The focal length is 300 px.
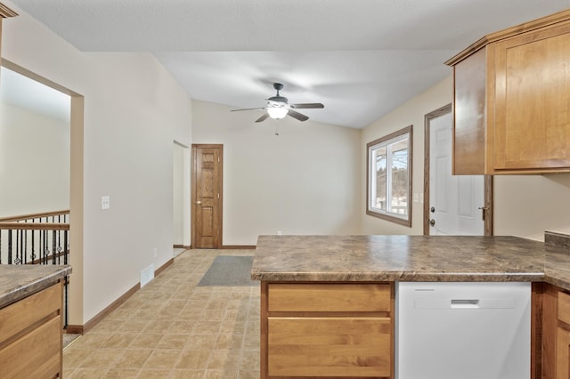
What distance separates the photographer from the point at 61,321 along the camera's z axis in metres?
1.41

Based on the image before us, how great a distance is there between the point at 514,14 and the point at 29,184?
642 centimetres

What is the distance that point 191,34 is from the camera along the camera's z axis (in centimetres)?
204

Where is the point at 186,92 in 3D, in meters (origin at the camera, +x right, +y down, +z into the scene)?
(-1.80, -1.77, 5.52)

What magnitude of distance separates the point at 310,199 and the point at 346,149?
1245 mm

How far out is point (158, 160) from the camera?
4.25 meters

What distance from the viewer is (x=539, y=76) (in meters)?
1.63

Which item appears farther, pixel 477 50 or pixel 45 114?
pixel 45 114

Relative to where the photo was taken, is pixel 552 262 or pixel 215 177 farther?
pixel 215 177

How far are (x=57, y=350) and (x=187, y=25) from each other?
6.29 ft

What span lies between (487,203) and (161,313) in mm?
3140

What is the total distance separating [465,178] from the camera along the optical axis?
2.84 meters

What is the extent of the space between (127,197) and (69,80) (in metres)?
1.38

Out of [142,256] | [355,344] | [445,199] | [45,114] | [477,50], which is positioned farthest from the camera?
[45,114]

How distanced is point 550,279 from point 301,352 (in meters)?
1.11

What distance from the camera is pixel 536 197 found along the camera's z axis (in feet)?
6.68

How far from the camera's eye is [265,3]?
5.54 feet

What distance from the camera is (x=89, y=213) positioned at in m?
2.64

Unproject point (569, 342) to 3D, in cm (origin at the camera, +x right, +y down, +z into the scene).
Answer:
(116, 63, 123)

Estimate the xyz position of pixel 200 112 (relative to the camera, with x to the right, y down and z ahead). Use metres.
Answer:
(-1.65, -1.51, 5.90)

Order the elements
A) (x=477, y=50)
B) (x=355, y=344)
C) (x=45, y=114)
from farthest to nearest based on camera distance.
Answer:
(x=45, y=114), (x=477, y=50), (x=355, y=344)

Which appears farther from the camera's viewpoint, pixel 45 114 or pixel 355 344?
pixel 45 114

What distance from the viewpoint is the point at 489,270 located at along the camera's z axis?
1349 mm
